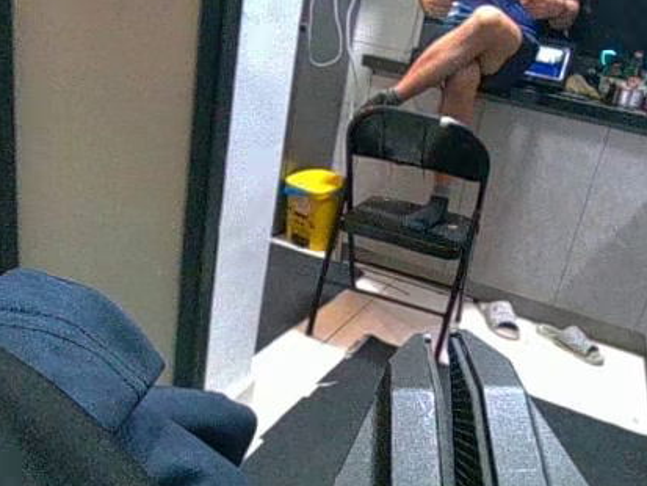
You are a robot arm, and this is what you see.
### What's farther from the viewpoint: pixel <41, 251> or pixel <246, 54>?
pixel <246, 54>

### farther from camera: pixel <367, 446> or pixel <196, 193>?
pixel <196, 193>

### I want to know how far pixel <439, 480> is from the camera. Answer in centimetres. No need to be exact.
7 centimetres

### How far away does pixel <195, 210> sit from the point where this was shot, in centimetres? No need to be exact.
107 centimetres

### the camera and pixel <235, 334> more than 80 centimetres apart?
yes

